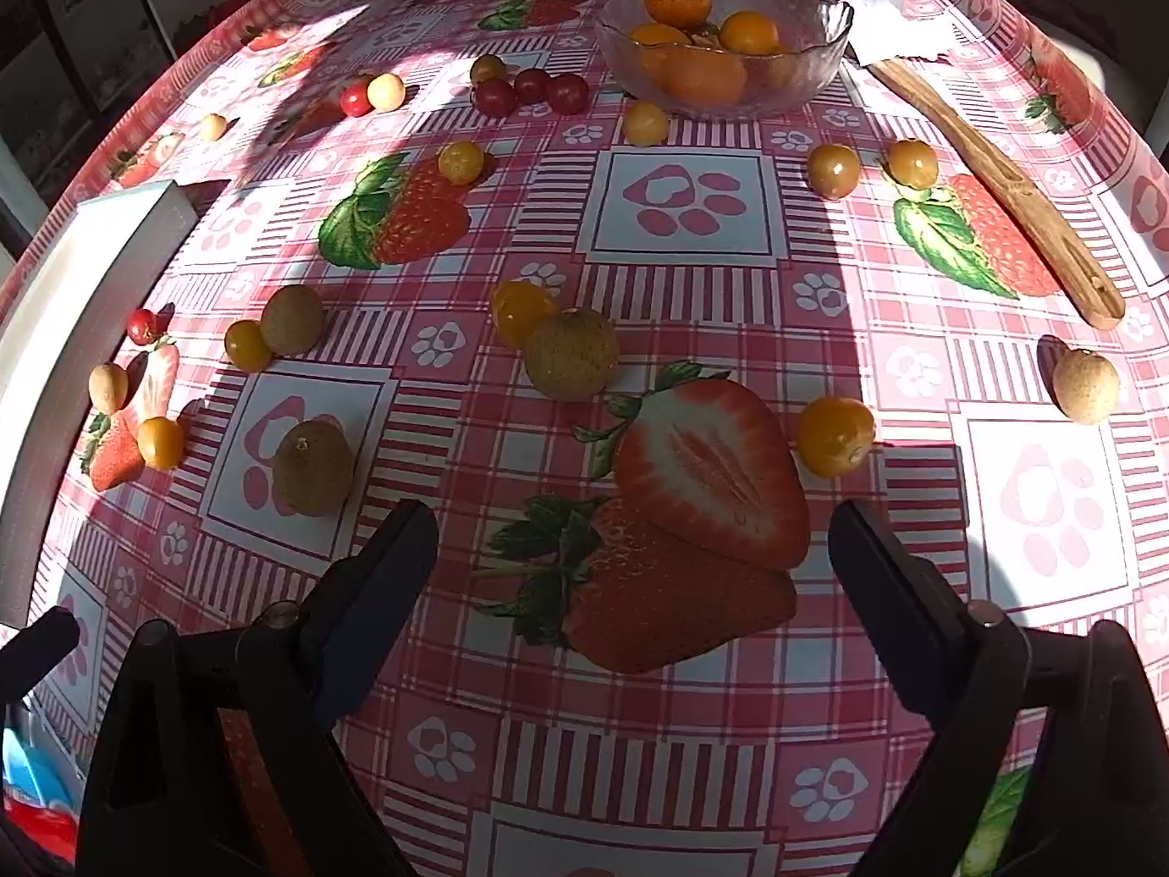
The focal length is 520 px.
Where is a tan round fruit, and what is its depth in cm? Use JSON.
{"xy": [570, 352], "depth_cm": 13.7}
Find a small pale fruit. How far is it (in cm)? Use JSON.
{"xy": [1074, 383], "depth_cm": 12.2}
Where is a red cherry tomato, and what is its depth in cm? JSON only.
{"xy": [566, 92], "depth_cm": 22.5}
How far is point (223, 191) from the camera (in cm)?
25.0
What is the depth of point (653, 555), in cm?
12.5
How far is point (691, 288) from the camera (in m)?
0.171
